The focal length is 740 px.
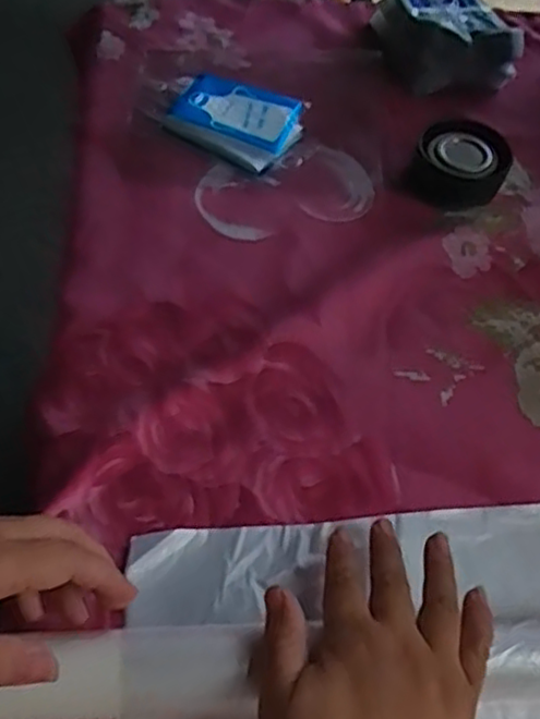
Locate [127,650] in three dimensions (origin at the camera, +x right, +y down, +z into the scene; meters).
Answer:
(-0.064, 0.131, 0.328)

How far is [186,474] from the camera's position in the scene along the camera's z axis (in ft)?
1.351

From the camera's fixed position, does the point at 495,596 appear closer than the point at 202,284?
Yes

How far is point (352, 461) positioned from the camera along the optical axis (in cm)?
42.7

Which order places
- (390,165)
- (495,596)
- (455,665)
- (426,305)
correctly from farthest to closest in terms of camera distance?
(390,165) → (426,305) → (495,596) → (455,665)

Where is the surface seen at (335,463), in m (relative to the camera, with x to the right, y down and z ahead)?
(0.038, 0.060, 0.425)

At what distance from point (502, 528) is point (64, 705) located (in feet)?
0.797

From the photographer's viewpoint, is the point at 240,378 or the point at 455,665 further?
the point at 240,378

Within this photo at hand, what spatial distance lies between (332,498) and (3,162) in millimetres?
1388

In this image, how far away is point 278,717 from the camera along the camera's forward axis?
29.4 centimetres

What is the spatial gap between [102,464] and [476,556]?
20.9cm

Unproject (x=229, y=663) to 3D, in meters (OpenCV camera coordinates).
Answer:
(-0.018, 0.136, 0.327)

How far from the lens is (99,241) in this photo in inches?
19.85

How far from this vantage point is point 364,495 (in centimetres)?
41.4

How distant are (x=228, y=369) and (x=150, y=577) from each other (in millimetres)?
132

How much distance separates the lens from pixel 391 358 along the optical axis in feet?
1.530

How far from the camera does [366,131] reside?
0.569 meters

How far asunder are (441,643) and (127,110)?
44.7cm

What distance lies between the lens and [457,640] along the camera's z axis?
31.9 centimetres

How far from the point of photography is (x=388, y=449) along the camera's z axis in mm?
433

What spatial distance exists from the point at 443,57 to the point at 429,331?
0.242m

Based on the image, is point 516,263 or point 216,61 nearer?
point 516,263

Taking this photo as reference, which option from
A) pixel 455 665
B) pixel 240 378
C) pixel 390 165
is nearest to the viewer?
pixel 455 665
